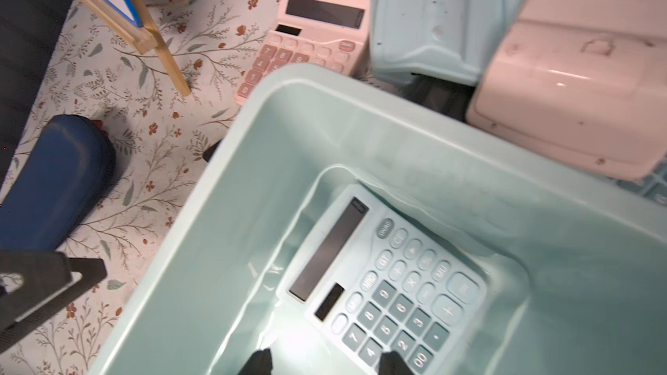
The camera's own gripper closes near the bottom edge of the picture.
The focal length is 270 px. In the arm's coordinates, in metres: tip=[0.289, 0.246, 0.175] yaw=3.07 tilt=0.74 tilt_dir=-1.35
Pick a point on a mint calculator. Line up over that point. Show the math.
Mint calculator: at (388, 294)
Where the gripper would land: (372, 318)
Offset right in the image ≈ 0.014 m
Offset up in the image ≈ 0.018 m
Image right, in the arm's axes = (cos(yaw), sin(yaw)) = (cos(3.07), sin(3.07)) = (-0.997, 0.072)
Image up, in the arm's axes = (-sin(yaw), cos(yaw)) = (-0.072, -0.997)
Move = offset right × image right + offset up × image up = 0.014 × (-0.997, 0.072) + 0.018 × (-0.072, -0.997) = (-0.015, -0.017) m
New position = tip + move = (0.289, 0.246) + (-0.015, -0.017) = (0.274, 0.229) m
Length of the move = √((-0.015)² + (-0.017)²) = 0.023 m
Lined up before the move (within 0.02 m)? 0.023 ≥ 0.02, so no
